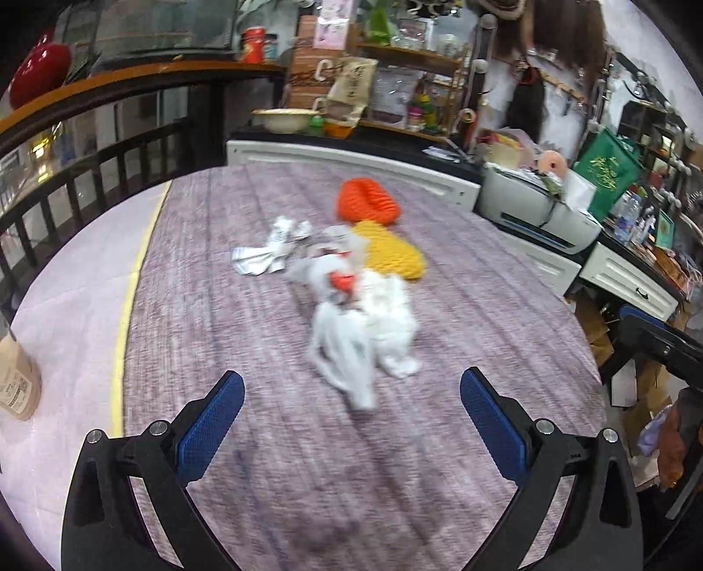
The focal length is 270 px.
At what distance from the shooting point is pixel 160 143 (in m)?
0.915

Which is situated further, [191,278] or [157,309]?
[191,278]

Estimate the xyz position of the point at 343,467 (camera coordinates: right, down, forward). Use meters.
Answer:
(-0.005, 0.101, 0.135)

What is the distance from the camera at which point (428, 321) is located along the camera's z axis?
0.235 metres

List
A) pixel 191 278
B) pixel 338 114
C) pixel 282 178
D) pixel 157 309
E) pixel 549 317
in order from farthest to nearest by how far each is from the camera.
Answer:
pixel 338 114 → pixel 282 178 → pixel 549 317 → pixel 191 278 → pixel 157 309

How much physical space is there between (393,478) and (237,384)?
4.19 inches

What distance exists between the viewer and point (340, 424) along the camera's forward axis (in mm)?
156

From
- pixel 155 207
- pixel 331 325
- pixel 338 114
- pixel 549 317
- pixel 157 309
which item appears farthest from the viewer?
pixel 338 114

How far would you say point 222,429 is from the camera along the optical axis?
8.3 cm

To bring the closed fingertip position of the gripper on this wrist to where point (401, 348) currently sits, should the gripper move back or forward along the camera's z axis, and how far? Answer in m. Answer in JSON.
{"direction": "forward", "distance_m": 0.058}

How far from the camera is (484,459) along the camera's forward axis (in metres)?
0.142

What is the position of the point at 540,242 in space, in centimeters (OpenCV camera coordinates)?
(56.7, -16.0, 66.2)

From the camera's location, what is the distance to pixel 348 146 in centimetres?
65.9

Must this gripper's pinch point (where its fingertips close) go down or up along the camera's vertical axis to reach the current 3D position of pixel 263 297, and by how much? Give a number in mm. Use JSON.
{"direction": "up", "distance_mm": 33}

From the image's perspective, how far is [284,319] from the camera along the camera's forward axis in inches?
8.41

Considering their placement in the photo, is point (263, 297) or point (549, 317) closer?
point (263, 297)

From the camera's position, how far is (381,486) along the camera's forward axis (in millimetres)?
128

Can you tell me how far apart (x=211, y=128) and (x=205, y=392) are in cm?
136.9

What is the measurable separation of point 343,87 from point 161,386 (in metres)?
0.804

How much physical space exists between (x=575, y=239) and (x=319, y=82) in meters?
0.997

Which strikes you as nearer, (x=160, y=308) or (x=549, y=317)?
(x=160, y=308)

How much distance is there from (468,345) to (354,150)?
63.2 cm

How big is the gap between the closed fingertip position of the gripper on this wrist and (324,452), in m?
0.062

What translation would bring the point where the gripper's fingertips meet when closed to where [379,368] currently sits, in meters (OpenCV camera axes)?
(0.020, 0.019, 0.061)

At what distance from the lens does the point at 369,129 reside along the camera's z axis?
80.0 centimetres

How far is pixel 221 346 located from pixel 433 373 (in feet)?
0.532

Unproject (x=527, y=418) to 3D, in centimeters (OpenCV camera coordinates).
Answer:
(5.6, 4.0, 6.7)
